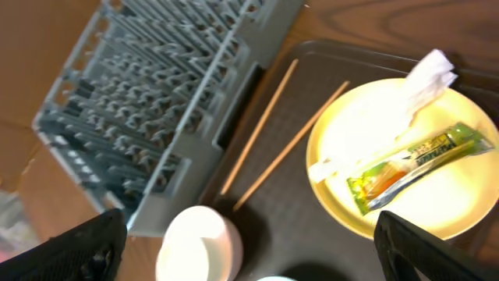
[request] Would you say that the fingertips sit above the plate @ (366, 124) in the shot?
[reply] No
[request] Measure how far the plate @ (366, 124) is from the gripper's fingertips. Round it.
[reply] Approx. 10 inches
